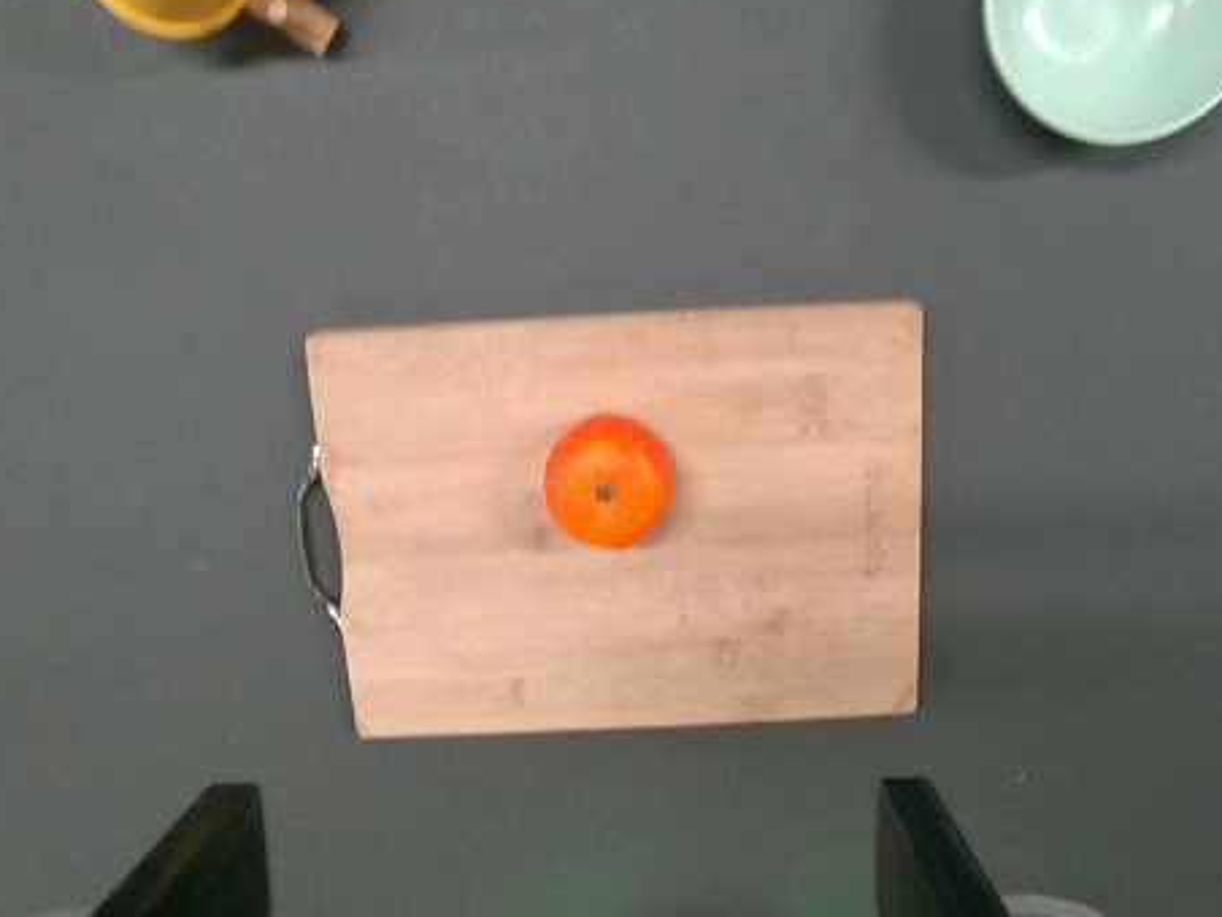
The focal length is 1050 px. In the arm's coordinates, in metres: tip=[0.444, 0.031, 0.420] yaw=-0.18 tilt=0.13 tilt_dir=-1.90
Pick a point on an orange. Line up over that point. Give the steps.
Orange: pixel (612, 469)
Where the gripper would land: (635, 404)
Error right in the image ≈ -0.011 m
Error up in the image ≈ -0.023 m
Image right, in the arm's axes = (cos(yaw), sin(yaw)) = (cos(-0.18), sin(-0.18)) = (0.984, -0.179)
Image up, in the arm's axes = (-sin(yaw), cos(yaw)) = (0.179, 0.984)
Move = error right × image right + error up × image up = -0.011 × (0.984, -0.179) + (-0.023) × (0.179, 0.984) = (-0.015, -0.021) m
Goal = tip + move = (0.444, 0.031) + (-0.015, -0.021) = (0.429, 0.010) m
Length of the move = √((-0.015)² + (-0.021)²) = 0.026 m
Lined up already (within 0.02 m)? 0.026 ≥ 0.02, so no
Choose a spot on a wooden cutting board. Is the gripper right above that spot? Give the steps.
Wooden cutting board: pixel (769, 604)
Where the gripper would land: (635, 404)
Error right in the image ≈ 0.073 m
Error up in the image ≈ -0.117 m
Image right, in the arm's axes = (cos(yaw), sin(yaw)) = (cos(-0.18), sin(-0.18)) = (0.984, -0.179)
Image up, in the arm's axes = (-sin(yaw), cos(yaw)) = (0.179, 0.984)
Move = error right × image right + error up × image up = 0.073 × (0.984, -0.179) + (-0.117) × (0.179, 0.984) = (0.051, -0.128) m
Goal = tip + move = (0.444, 0.031) + (0.051, -0.128) = (0.495, -0.097) m
Length of the move = √(0.051² + (-0.128)²) = 0.138 m
Lined up (within 0.02 m)? 0.138 ≥ 0.02, so no
